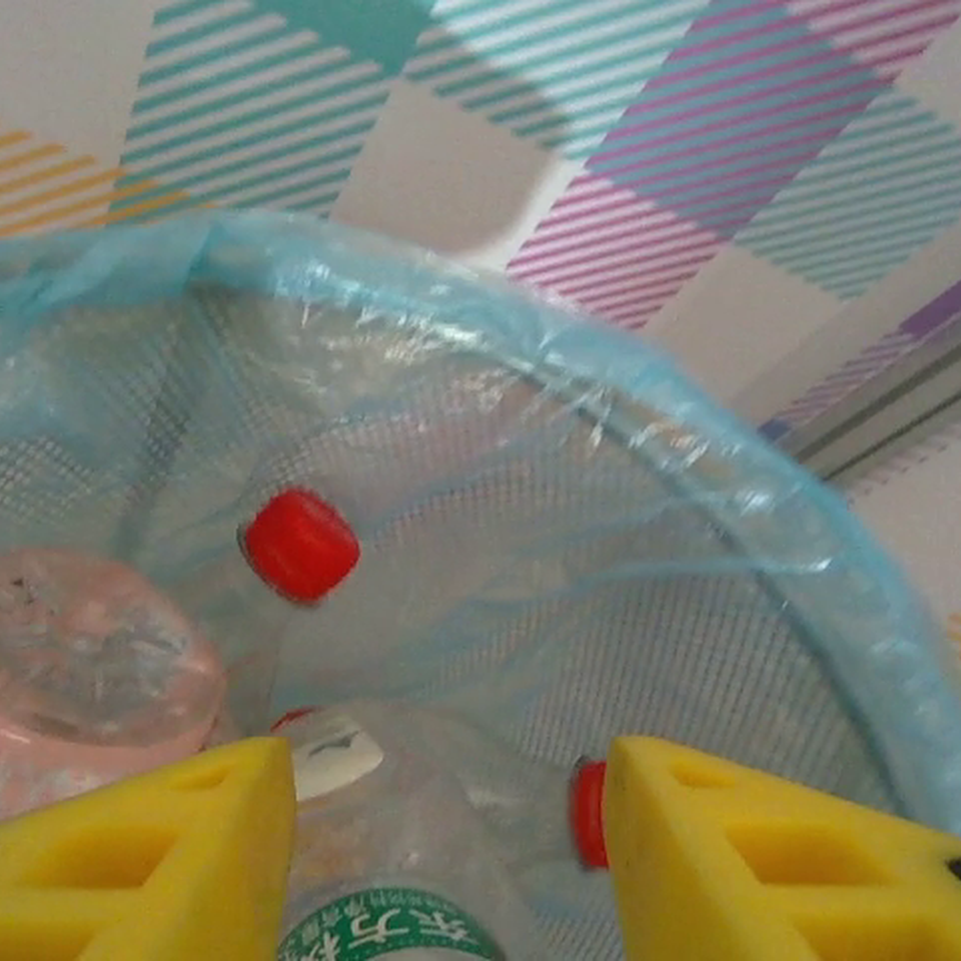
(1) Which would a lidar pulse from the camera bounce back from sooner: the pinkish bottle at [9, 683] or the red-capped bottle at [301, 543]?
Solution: the pinkish bottle
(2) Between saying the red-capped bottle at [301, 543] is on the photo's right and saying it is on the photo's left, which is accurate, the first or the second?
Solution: the second
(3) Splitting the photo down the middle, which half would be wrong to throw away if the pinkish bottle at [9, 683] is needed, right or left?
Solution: left
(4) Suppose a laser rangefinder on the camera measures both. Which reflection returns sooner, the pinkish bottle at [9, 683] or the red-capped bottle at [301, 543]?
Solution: the pinkish bottle
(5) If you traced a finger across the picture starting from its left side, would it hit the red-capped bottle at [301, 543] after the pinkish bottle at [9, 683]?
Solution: yes
